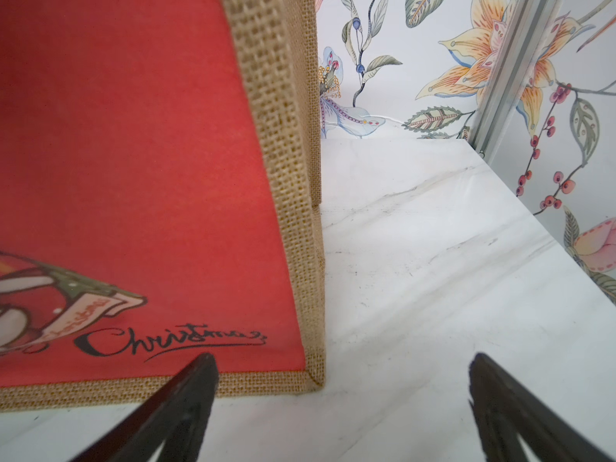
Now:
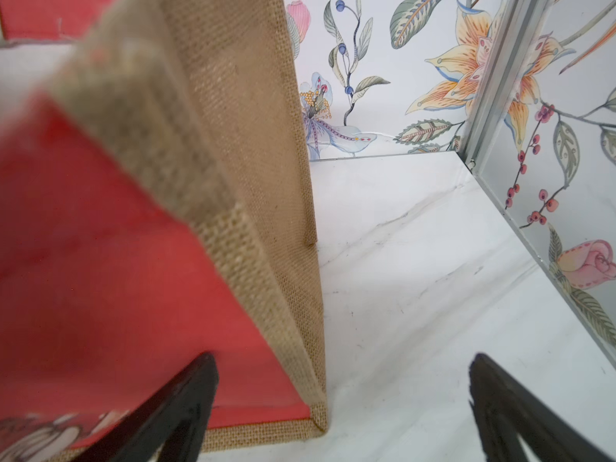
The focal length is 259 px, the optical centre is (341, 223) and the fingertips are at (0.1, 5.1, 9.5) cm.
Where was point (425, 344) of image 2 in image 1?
[436, 307]
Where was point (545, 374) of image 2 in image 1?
[570, 344]
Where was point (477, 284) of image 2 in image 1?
[492, 254]
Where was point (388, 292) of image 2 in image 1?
[396, 255]
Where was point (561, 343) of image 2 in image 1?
[587, 315]
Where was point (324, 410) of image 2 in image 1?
[322, 363]
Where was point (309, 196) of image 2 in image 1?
[317, 161]
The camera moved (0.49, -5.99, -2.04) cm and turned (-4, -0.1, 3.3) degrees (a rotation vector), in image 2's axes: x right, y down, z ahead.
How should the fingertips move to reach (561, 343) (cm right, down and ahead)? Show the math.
Match in image 1: (587, 315)
Lens distortion: small
With the camera's turn undone = (587, 315) rotated by (4, 0.1, -3.3) degrees = (587, 281)
Shift in y = 281 - 343 = -62 px
Pixels from centre = 281 - 223 = 58 px
Depth = (focal length · move down - pixels from centre · move ahead) / shift = (259 · (-5.99) - 58 · (-2.04)) / (-62) = (-1551.41 - (-118.32)) / (-62) = -1433.09 / (-62) = 23.1 cm
Right of the camera ≈ 19.7 cm
Down from the camera ≈ 10.1 cm
From the fingertips = (right, down, depth) - fingertips = (19.7, 10.1, 23.1) - (0.1, 5.1, 9.5) = (19.6, 5.0, 13.6) cm
If I closed now, would that point be between the fingertips? no
